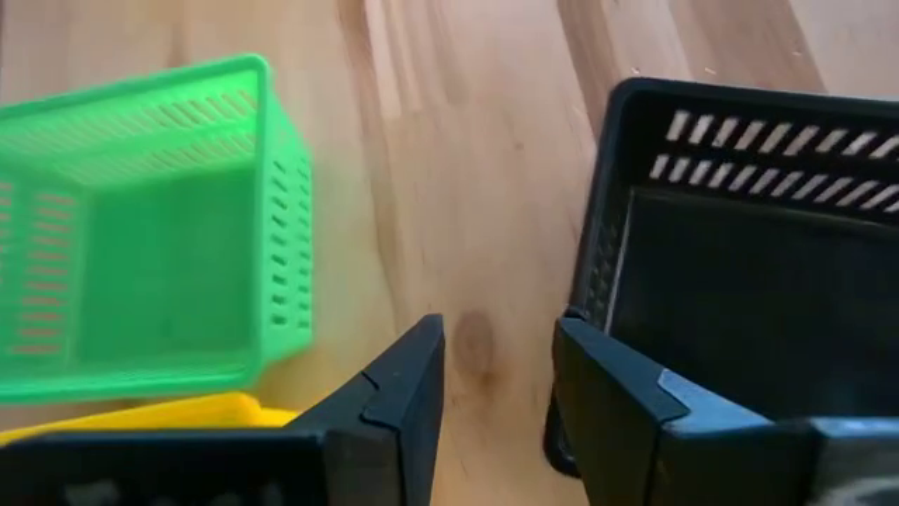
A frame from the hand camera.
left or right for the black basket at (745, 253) right
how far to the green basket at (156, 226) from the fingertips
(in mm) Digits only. 190
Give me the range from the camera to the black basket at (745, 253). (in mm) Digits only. 163
